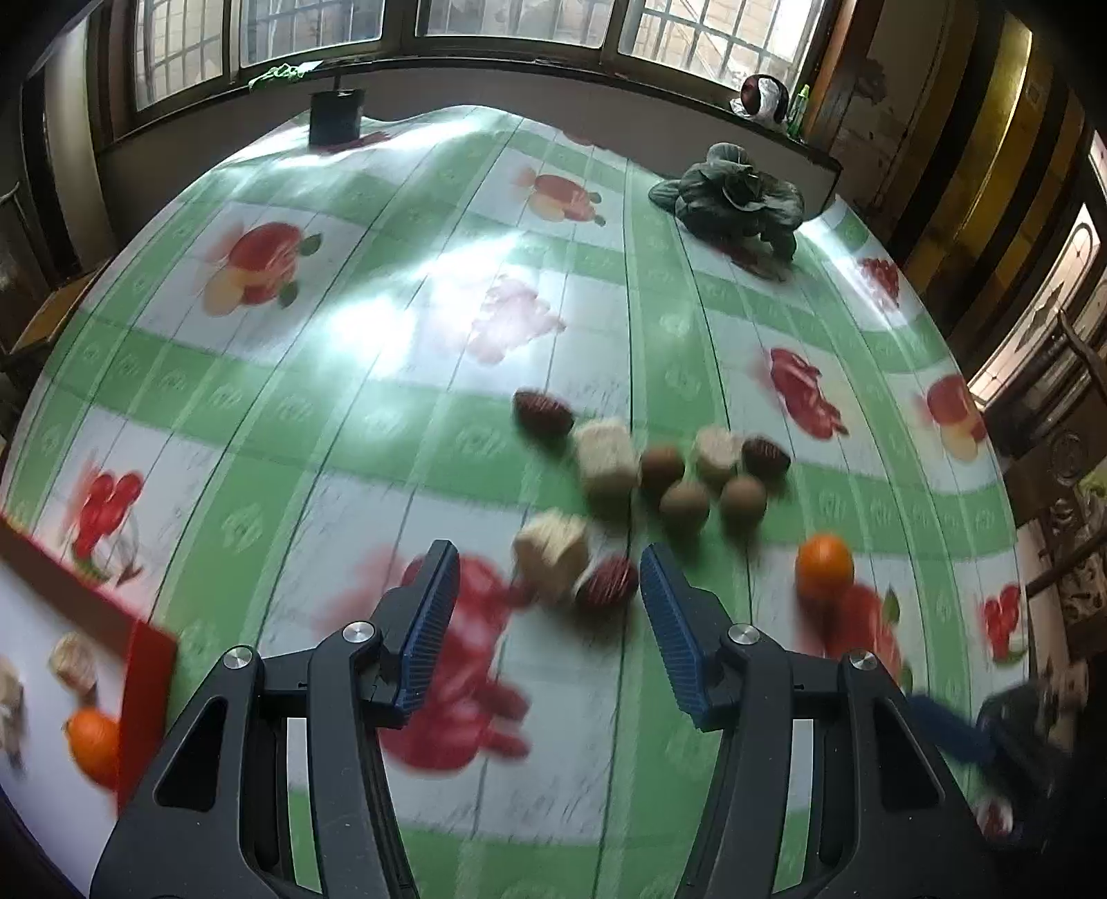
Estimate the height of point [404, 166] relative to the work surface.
42 mm
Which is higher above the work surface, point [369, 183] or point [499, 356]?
point [369, 183]
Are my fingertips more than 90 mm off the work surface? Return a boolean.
false
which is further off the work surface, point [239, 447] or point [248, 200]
point [248, 200]
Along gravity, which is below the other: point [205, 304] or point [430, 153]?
point [205, 304]
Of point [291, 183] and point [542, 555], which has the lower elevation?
point [542, 555]
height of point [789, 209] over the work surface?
63 mm
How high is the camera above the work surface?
163 mm
